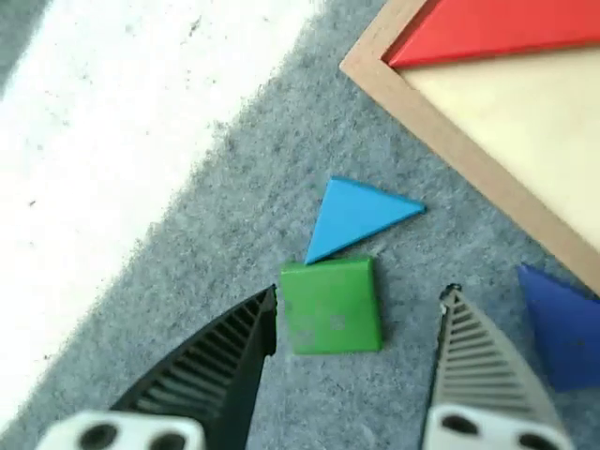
In this picture, how far from the camera is the light-blue small triangle at (356, 215)?
150 millimeters
Give me the depth of the spot at (180, 127).
166 millimeters
Tell which is farther away: the spot at (16, 334) or the spot at (540, 263).
The spot at (16, 334)
Where along the depth axis is the spot at (440, 143), counting from the camera?
138 millimeters
If I'm looking through this camera, how far away is the spot at (197, 364)?
93 millimeters
How far do you reckon the light-blue small triangle at (356, 215) is from the spot at (236, 98)?
62 millimeters
